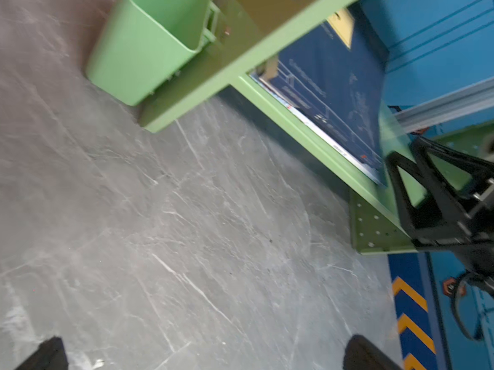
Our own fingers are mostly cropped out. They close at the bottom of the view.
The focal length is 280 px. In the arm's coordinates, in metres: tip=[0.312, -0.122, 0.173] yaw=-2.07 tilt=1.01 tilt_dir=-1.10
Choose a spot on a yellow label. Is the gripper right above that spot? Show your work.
Yellow label: pixel (342, 23)
Where the gripper would land: (57, 320)
Gap right in the image ≈ 0.209 m
Gap up in the image ≈ 0.280 m
Image right, in the arm's axes = (cos(yaw), sin(yaw)) = (cos(-2.07), sin(-2.07)) = (-0.479, -0.878)
Image up, in the arm's axes = (-sin(yaw), cos(yaw)) = (0.878, -0.479)
Move = gap right × image right + gap up × image up = 0.209 × (-0.479, -0.878) + 0.280 × (0.878, -0.479) = (0.146, -0.318) m
Goal = tip + move = (0.312, -0.122) + (0.146, -0.318) = (0.458, -0.440) m
Length of the move = √(0.146² + (-0.318)²) = 0.350 m
Lined up (within 0.02 m)? 0.350 ≥ 0.02, so no
